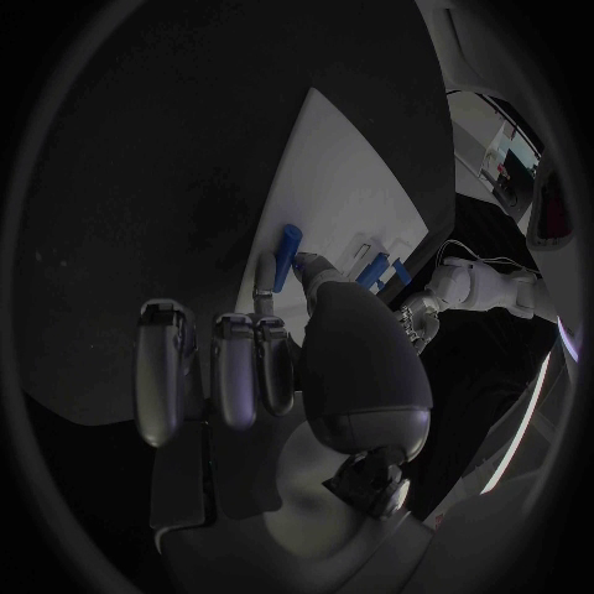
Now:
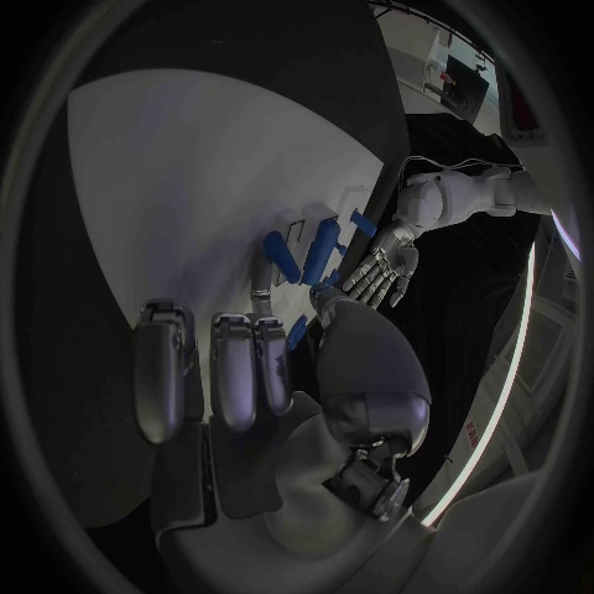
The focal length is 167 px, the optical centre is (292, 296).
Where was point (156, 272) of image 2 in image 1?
[286, 222]
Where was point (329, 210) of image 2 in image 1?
[384, 248]
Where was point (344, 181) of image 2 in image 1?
[398, 232]
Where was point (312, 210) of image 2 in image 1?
[373, 242]
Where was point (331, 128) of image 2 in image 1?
[402, 191]
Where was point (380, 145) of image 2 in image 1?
[430, 215]
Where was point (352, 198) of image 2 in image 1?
[399, 248]
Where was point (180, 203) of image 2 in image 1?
[320, 192]
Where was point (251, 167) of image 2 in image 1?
[357, 195]
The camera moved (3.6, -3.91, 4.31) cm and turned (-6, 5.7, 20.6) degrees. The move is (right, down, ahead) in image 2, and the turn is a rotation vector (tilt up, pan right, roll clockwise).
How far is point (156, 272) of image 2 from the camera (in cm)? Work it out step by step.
Same point in image 1: (286, 222)
Lens distortion: too large to triangulate
Estimated depth ≈ 6.7 cm
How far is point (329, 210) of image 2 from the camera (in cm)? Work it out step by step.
Same point in image 1: (384, 248)
Lens distortion: too large to triangulate
Estimated depth ≈ 16.6 cm
